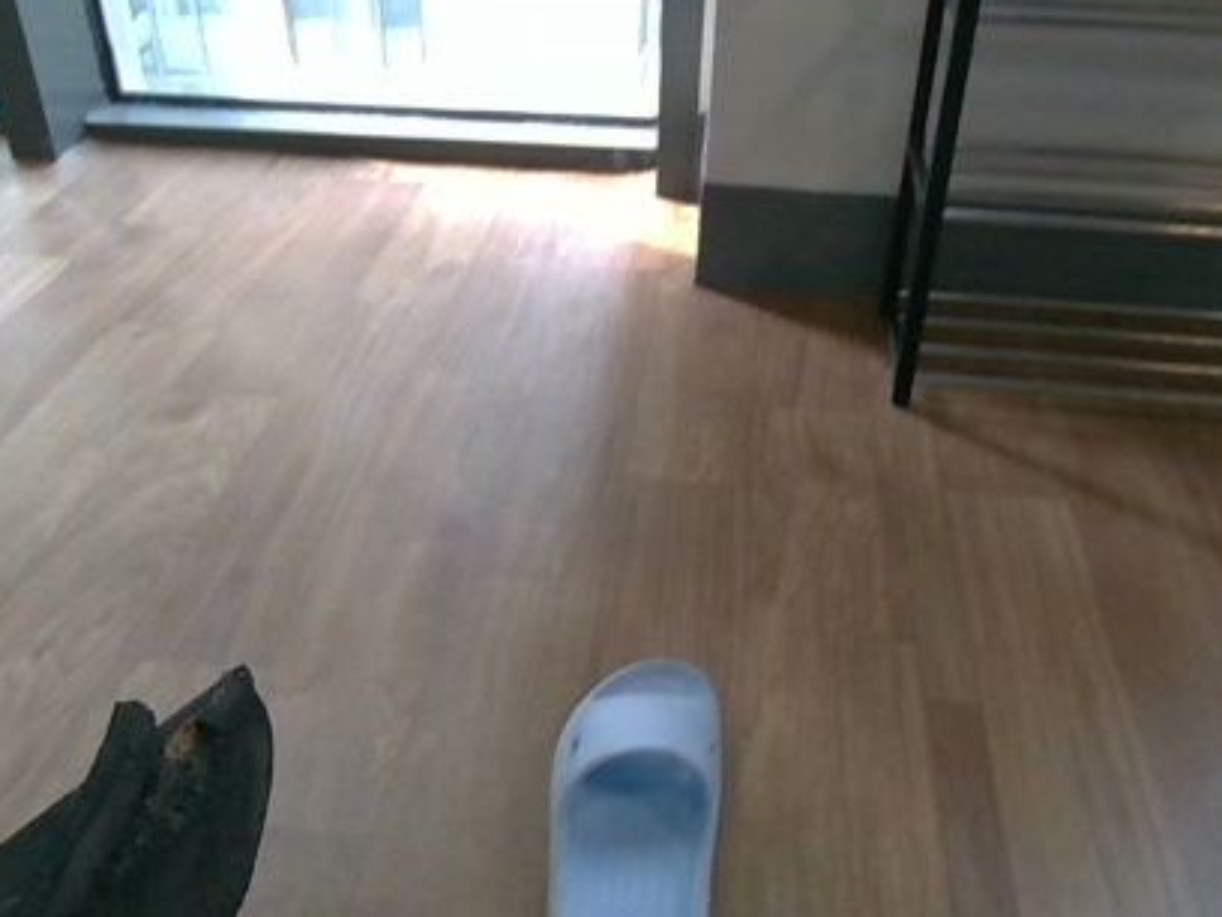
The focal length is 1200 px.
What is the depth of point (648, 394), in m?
1.102
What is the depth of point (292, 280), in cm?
130.0
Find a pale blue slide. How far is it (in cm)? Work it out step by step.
Location: (642, 762)
Edge pixels: (553, 844), (712, 848)
Size in pixels = sqrt((712 - 553)^2 + (848 - 844)^2) = 159 px
Real size ≈ 8.6 cm
Depth = focal length * real size / size in pixels = 1200 * 8.6 / 159 = 64.9 cm
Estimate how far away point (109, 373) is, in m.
1.129
